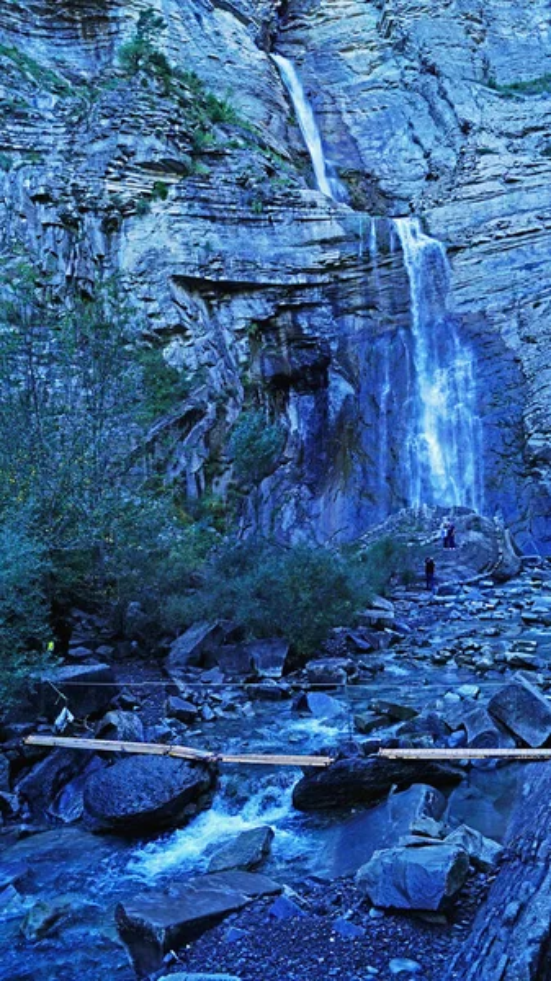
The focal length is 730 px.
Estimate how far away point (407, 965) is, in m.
3.877
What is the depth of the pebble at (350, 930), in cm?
427.3
